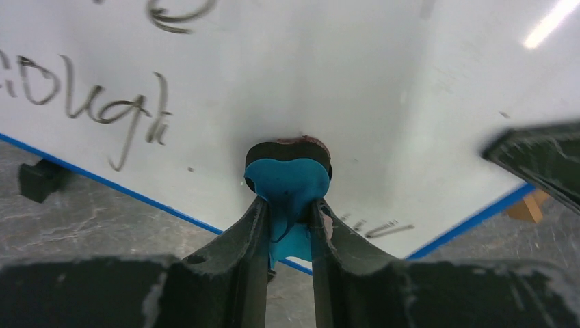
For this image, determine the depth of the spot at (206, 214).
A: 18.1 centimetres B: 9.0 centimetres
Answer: A
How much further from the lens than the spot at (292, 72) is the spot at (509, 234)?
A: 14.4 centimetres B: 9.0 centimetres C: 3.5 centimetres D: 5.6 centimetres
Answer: A
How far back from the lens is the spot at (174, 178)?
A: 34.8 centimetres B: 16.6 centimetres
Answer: B
